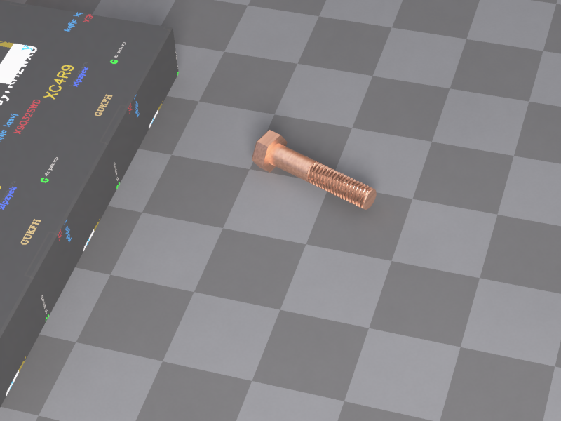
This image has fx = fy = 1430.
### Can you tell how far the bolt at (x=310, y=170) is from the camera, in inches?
19.3

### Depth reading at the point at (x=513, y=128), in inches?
20.2

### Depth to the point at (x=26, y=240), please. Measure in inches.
17.9

